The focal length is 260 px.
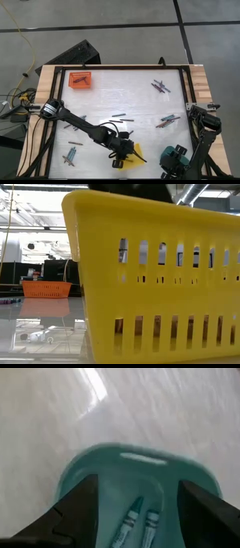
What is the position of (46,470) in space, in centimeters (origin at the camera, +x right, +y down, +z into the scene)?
(-5.4, 0.9, 19.1)

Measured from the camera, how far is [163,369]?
22.6 centimetres

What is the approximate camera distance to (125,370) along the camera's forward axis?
0.214m

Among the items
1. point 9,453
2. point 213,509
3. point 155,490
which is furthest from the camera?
point 155,490

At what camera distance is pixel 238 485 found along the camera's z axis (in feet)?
0.820

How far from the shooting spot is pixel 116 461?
0.639ft

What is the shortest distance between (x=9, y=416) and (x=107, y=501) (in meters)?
0.096

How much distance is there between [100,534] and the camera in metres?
0.202

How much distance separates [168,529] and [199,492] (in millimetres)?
132

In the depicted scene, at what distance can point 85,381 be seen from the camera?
0.202 m

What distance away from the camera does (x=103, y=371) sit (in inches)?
8.17

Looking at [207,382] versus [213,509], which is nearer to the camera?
[213,509]

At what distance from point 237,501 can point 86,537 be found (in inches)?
8.21

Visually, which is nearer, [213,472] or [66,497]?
[66,497]

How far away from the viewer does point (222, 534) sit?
2.78 inches

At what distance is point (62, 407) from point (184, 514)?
0.440 feet

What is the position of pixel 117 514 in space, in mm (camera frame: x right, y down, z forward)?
(-2, 44, 207)

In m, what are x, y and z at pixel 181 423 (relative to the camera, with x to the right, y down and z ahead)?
(0.054, -0.031, 0.231)

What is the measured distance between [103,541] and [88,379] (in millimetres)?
126

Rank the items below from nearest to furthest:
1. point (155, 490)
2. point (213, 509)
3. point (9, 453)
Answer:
1. point (213, 509)
2. point (9, 453)
3. point (155, 490)

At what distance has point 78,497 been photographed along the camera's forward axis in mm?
84

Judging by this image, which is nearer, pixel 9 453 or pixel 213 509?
pixel 213 509

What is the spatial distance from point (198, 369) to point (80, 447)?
0.132m
